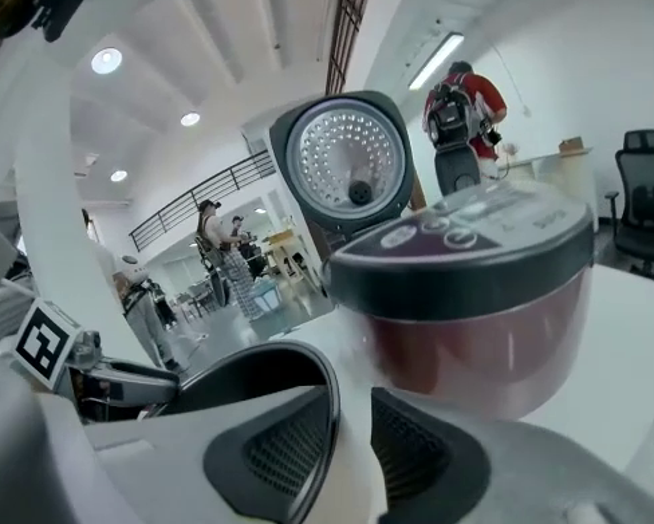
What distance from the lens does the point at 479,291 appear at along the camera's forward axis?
0.07m

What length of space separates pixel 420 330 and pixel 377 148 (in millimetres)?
394

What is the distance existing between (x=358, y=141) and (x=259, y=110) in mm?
6884

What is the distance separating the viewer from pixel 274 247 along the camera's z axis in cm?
233.1

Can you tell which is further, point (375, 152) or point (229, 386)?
point (375, 152)

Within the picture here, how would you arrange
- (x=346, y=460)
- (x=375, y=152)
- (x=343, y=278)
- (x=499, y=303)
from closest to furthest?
1. (x=499, y=303)
2. (x=343, y=278)
3. (x=346, y=460)
4. (x=375, y=152)

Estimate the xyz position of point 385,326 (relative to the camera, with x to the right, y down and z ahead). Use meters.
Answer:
(0.035, 0.038, 0.114)

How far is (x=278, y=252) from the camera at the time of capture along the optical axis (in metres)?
2.38

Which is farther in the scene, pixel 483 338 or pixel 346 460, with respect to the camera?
pixel 346 460

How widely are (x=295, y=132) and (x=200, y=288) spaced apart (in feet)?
16.48

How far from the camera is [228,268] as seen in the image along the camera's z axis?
2.27m

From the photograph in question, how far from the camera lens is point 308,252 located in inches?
98.00

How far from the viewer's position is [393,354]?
0.12 meters

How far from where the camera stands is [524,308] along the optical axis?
68mm

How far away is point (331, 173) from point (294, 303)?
7.368 ft

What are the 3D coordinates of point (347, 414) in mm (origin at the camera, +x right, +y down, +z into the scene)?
(24, 206, 227)

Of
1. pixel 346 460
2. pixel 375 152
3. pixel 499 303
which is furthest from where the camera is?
pixel 375 152

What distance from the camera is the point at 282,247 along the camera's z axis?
2.40m

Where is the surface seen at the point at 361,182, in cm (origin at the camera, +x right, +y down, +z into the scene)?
(6.6, -16.0, 39.6)

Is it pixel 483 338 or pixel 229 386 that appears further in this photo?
pixel 229 386

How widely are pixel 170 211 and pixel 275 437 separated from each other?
7226 millimetres

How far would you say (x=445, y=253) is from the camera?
8.5cm

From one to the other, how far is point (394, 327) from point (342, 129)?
39.4 centimetres
